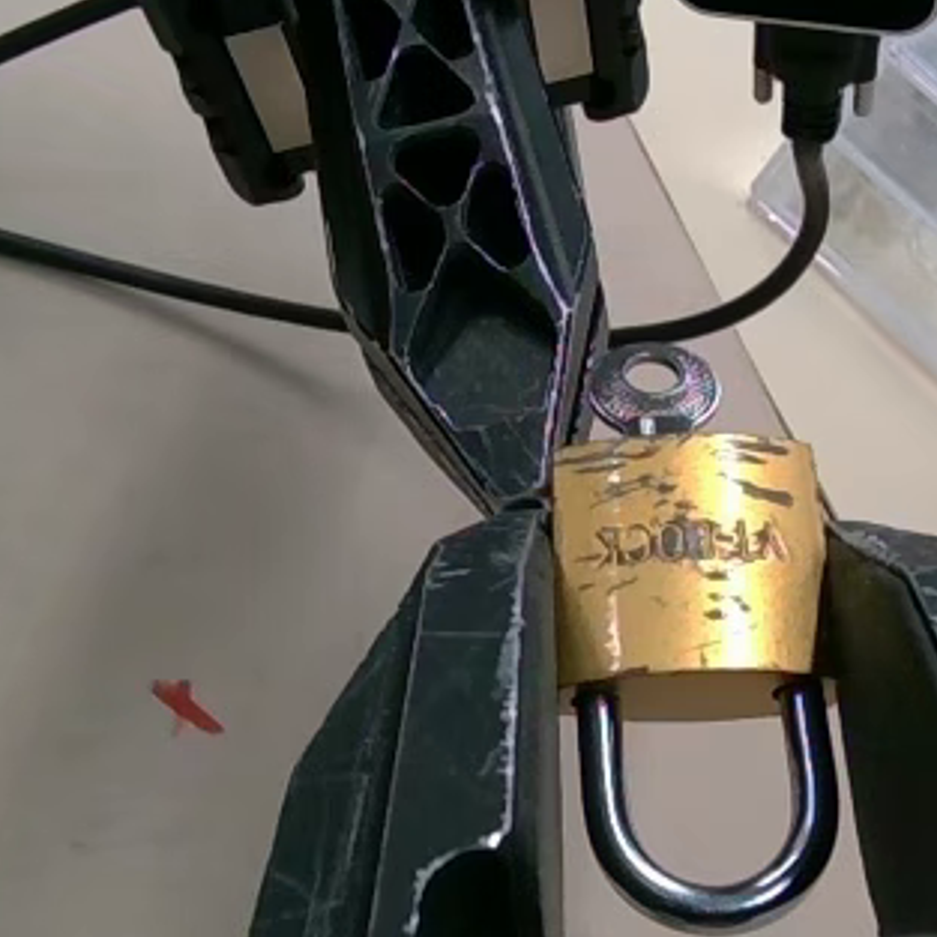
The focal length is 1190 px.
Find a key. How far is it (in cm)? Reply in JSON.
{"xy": [651, 390], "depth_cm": 11.6}
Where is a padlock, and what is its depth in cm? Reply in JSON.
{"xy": [690, 567], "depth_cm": 9.9}
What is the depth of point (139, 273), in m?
0.287
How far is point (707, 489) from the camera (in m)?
0.102
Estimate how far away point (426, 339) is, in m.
0.128
